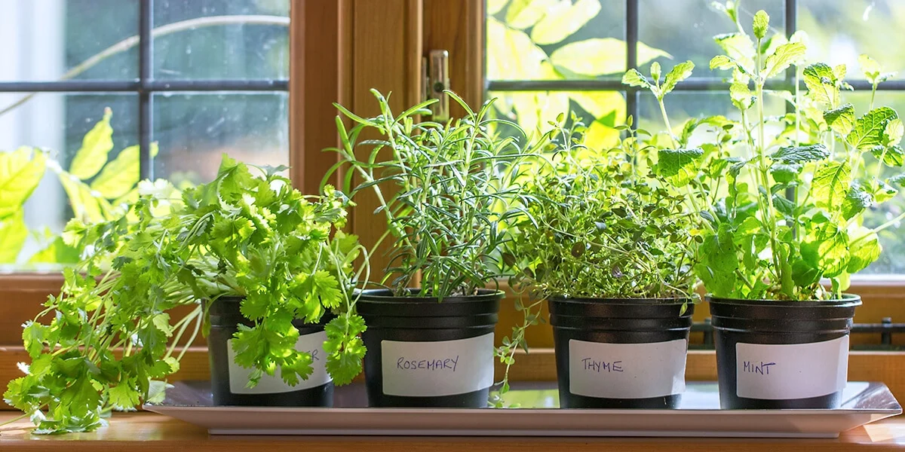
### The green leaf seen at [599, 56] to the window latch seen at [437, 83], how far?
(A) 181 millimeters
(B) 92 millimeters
(A)

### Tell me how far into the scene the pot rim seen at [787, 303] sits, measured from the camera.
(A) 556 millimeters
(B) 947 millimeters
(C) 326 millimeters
(B)

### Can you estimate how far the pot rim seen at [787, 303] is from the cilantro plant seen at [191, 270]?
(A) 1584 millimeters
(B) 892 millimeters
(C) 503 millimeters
(C)

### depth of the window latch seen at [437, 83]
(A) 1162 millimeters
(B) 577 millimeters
(A)

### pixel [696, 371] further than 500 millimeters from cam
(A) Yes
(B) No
(A)

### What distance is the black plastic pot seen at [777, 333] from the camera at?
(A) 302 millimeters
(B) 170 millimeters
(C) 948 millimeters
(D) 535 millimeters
(C)

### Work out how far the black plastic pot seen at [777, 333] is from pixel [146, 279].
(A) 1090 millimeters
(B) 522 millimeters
(B)

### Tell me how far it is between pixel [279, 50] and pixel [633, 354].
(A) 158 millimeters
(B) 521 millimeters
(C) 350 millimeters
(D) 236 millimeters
(B)

